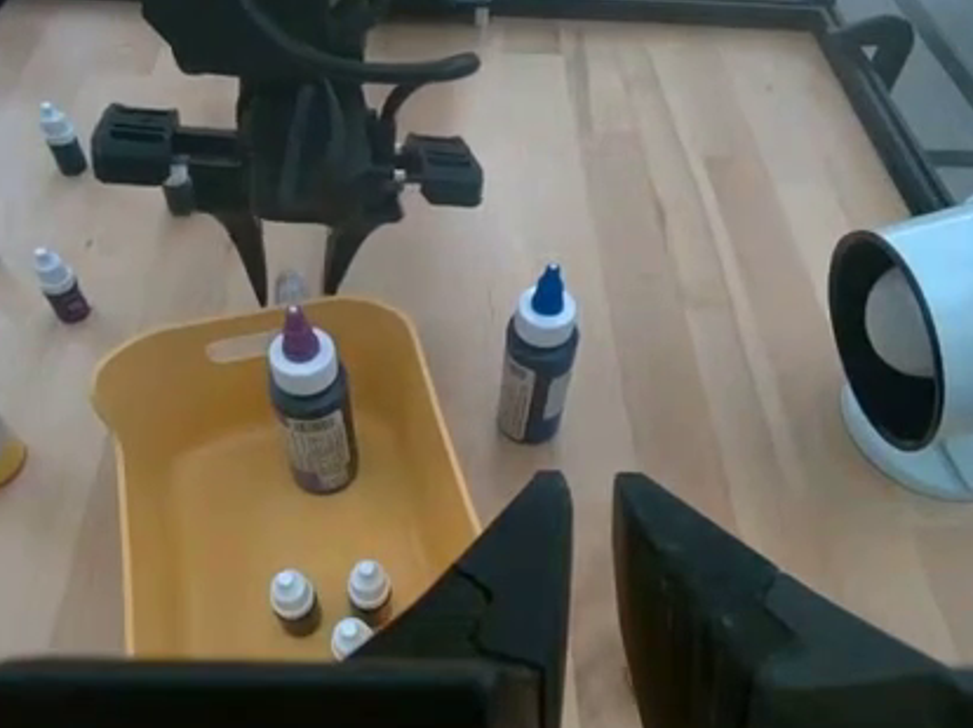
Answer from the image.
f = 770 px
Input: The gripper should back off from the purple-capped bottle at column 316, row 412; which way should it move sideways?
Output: right
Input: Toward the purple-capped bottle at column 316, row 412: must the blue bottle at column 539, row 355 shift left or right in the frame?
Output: left
